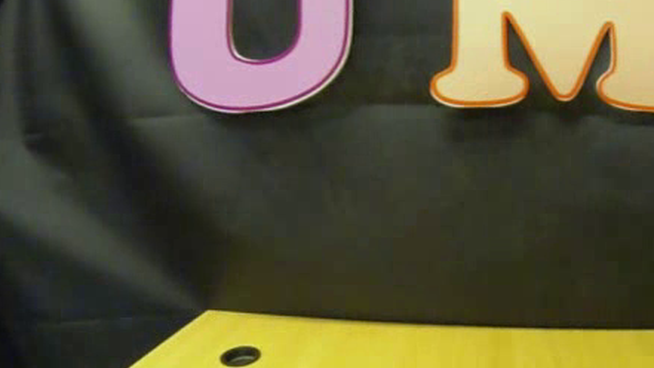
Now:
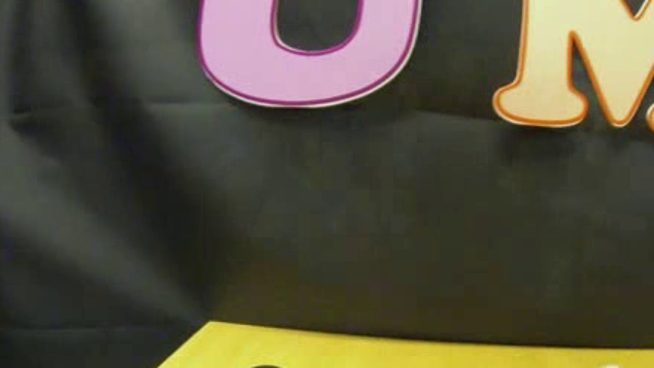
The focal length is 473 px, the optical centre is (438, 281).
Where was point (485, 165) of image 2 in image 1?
[436, 150]
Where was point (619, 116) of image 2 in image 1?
[564, 90]
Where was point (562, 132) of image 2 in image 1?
[506, 111]
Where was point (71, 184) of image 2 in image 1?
[79, 194]
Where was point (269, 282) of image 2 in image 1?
[251, 272]
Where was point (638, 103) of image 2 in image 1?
[584, 75]
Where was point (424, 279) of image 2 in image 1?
[390, 263]
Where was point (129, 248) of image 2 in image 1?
[131, 247]
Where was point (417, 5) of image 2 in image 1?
[349, 6]
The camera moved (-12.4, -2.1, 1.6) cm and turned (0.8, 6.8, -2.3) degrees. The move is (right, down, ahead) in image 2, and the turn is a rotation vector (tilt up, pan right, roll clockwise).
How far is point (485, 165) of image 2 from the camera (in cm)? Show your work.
Same point in image 1: (436, 150)
Lens distortion: too large to triangulate
Depth by eye ≈ 56.7 cm
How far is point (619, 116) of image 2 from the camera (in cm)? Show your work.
Same point in image 1: (564, 90)
Lens distortion: too large to triangulate
Depth by eye ≈ 54.3 cm
